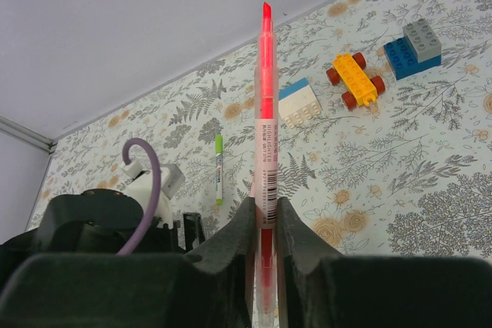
### Measure the white label at 266,126 for me, longest side. Use a full sentence.
The overall length of the white label at 266,126 works out to 4.7 centimeters.

### please estimate depth for the white label at 266,126
Use a full sentence.
The photo places the white label at 266,126 at a depth of 12.1 centimeters.

### What is the direct line distance between the red pen at 266,72 and the white label at 266,126? Use a full sentence.
The straight-line distance between the red pen at 266,72 and the white label at 266,126 is 2.2 centimeters.

